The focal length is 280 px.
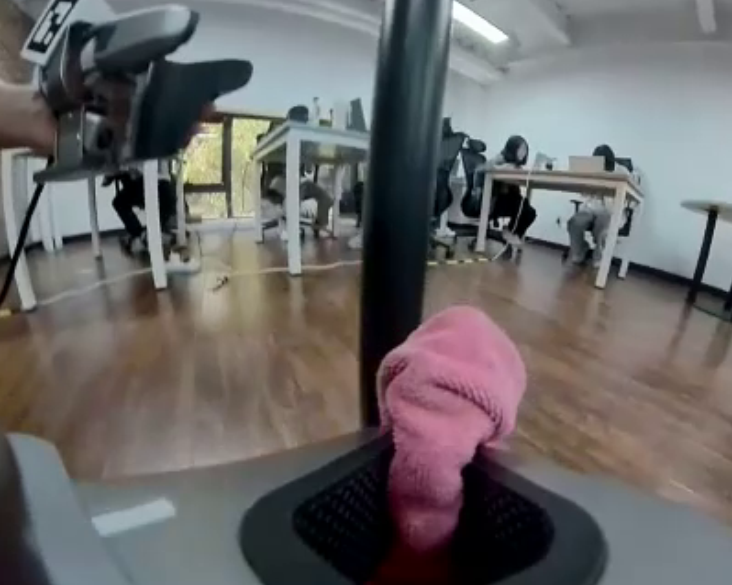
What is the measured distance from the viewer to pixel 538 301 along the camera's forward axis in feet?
3.678

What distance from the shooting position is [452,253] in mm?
1968

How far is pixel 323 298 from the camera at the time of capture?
3.690ft

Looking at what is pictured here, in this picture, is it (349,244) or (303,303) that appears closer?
(303,303)

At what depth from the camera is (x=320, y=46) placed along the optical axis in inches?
108.16

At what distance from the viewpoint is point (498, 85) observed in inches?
120.84

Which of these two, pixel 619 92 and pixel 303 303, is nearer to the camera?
pixel 303 303

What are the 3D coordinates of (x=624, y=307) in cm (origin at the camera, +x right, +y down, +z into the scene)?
(133.9, 7.9, 105.0)

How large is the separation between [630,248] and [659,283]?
0.475m

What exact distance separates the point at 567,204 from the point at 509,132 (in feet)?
4.415

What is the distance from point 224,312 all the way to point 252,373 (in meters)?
0.408

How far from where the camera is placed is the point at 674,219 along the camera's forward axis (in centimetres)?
153.3

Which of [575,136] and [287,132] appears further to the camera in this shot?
[575,136]

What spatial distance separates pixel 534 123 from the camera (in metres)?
2.716

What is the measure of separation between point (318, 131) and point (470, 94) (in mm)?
3452

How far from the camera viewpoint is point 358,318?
0.955 m

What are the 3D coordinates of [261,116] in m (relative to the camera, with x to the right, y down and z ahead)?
(-1.301, -2.027, 2.960)

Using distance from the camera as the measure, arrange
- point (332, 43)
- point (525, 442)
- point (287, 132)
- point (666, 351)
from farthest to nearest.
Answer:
point (332, 43) > point (287, 132) > point (666, 351) > point (525, 442)

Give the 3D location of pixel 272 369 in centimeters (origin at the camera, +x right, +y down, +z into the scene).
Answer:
(-22.9, 18.3, 66.3)

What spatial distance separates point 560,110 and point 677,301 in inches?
100.88

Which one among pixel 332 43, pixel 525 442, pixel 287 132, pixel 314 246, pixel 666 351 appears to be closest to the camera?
pixel 525 442

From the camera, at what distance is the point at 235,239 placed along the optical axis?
2.414 metres

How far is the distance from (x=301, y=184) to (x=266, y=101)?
1.504 m
